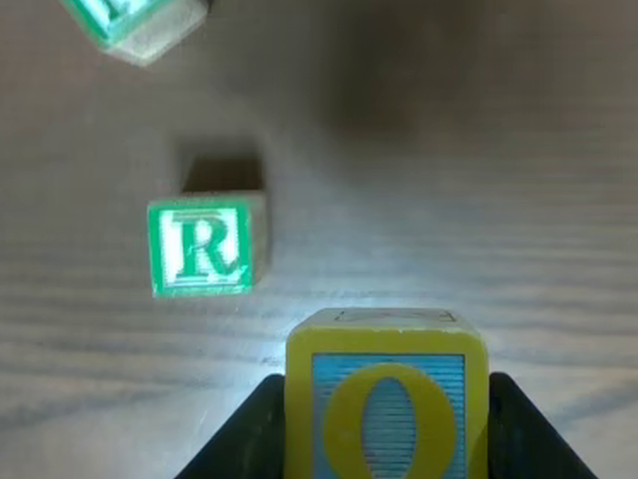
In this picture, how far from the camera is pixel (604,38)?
177 mm, roughly.
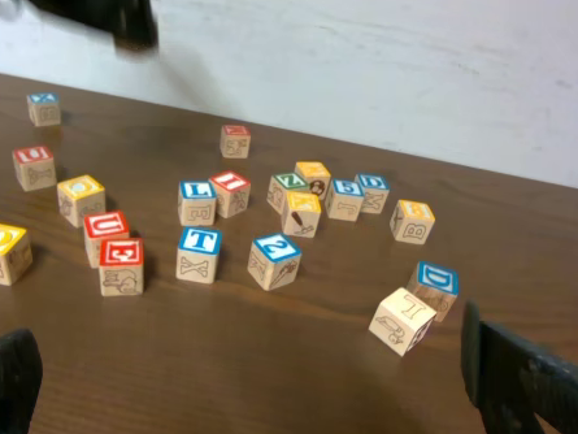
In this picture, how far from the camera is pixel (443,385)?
293 mm, roughly.
